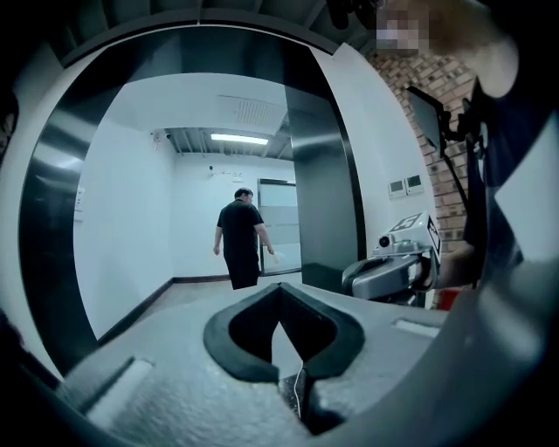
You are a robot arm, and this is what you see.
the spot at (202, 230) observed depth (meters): 2.843
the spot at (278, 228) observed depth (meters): 3.465
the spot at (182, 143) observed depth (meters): 2.544
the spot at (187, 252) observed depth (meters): 2.660
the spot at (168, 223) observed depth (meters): 2.505
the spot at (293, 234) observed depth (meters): 3.567
